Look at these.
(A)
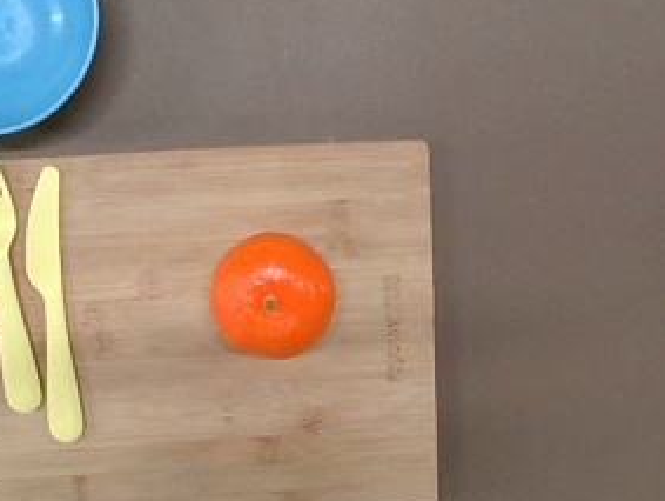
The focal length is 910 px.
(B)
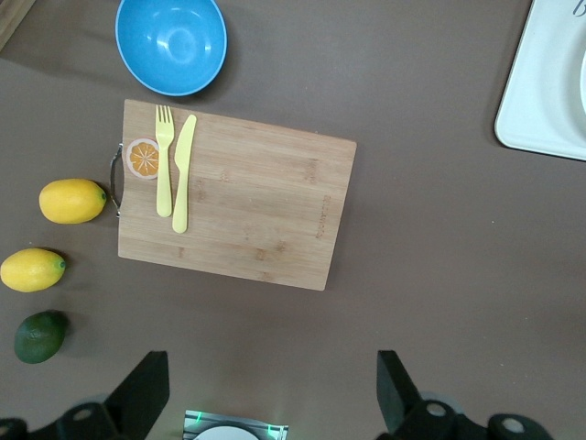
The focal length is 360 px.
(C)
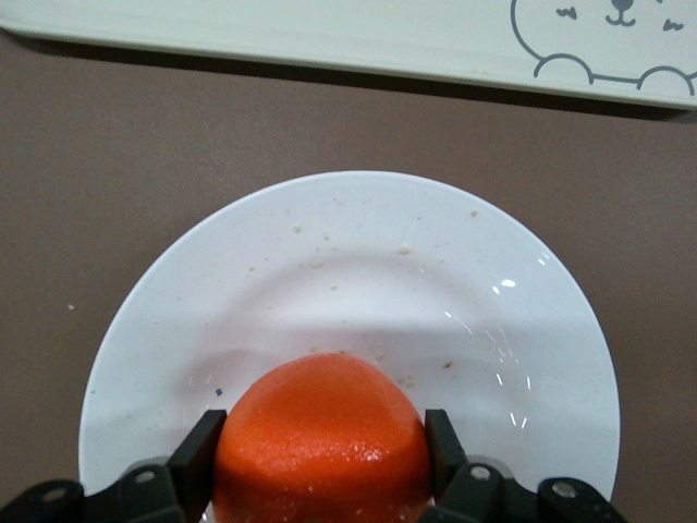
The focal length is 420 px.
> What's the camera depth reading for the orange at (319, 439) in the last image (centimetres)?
12.5 cm from the camera.
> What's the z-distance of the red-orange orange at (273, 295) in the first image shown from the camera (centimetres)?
The camera is 51.4 cm from the red-orange orange at (273, 295) in the first image shown.
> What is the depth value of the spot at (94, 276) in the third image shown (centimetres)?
Roughly 19.3 cm.
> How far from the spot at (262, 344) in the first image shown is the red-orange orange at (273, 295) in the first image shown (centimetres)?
Approximately 3.1 cm.
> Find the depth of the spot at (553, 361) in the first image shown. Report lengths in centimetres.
Its depth is about 60.5 cm.
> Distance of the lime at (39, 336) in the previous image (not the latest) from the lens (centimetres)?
The lime at (39, 336) in the previous image (not the latest) sits about 54.4 cm away.
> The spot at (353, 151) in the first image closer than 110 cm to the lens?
yes
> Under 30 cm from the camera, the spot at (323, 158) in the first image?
no
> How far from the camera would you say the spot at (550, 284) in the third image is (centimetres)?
The depth is 17.9 cm.
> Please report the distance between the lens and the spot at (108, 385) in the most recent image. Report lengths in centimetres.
The camera is 16.8 cm from the spot at (108, 385) in the most recent image.
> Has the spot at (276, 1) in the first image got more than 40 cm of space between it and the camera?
yes
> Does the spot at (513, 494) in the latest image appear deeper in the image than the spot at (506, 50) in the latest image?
no
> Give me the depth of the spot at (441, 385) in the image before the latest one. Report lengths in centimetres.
Looks like 63.3 cm.
